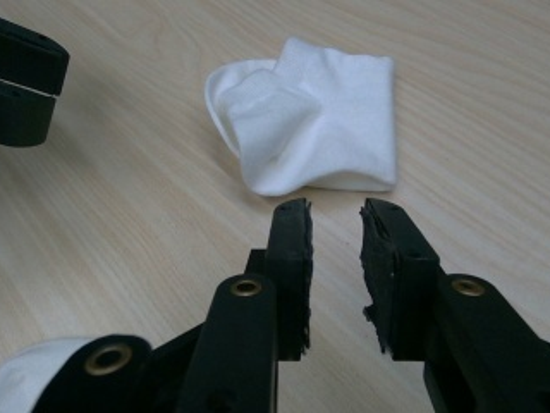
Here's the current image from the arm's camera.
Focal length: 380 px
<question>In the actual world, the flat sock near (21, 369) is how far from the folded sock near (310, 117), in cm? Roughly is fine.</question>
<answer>15 cm.</answer>
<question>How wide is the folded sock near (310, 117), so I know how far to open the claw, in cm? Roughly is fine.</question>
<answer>9 cm.</answer>
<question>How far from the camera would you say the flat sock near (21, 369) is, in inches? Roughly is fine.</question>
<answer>5 in.</answer>
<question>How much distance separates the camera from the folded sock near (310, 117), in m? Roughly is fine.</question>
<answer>0.18 m.</answer>
